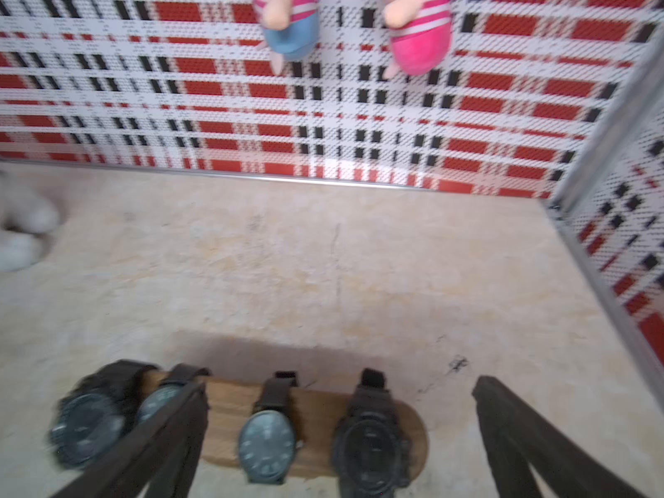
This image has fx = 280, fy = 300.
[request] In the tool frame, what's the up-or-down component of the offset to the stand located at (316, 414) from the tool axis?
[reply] down: 111 mm
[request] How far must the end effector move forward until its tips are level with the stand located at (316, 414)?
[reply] about 71 mm
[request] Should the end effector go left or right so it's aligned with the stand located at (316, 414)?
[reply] left
